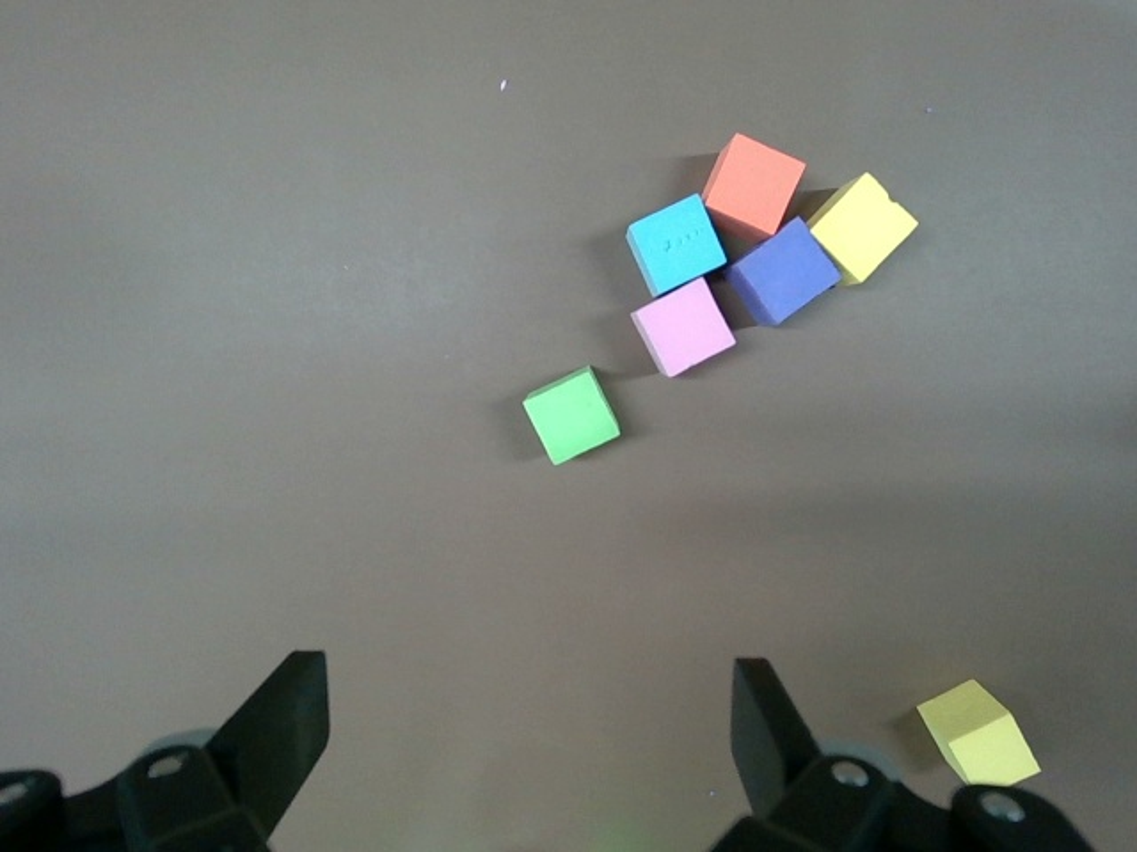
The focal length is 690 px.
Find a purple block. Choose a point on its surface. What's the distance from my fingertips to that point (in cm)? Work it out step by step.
Where the fingertips would meet: at (530, 693), depth ~ 16.4 cm
Purple block: at (787, 270), depth ~ 54.5 cm
Forward = object depth - fingertip depth = 54.5 - 16.4 = 38.1 cm
Right of the fingertips ~ 18.0 cm
Down from the fingertips ~ -19.2 cm
Straight-line distance = sqrt(forward**2 + right**2 + down**2) = sqrt(38.1**2 + 18.0**2 + (-19.2)**2) = 46.3 cm
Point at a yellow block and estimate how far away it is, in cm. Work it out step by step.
Pixel: (858, 226)
Opposite edges: (828, 200), (886, 257)
Size in the image = sqrt((886 - 828)**2 + (257 - 200)**2) = 81 px
Actual size ~ 6.4 cm
Distance from the camera = focal length * actual size / size in the image = 690 * 6.4 / 81 = 54.5 cm
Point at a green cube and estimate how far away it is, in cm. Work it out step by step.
Pixel: (571, 412)
Opposite edges: (537, 432), (605, 399)
Size in the image = sqrt((605 - 537)**2 + (432 - 399)**2) = 76 px
Actual size ~ 6.3 cm
Distance from the camera = focal length * actual size / size in the image = 690 * 6.3 / 76 = 57.2 cm
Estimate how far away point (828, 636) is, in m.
0.65
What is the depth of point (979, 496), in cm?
62.6
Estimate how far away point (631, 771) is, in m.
0.67
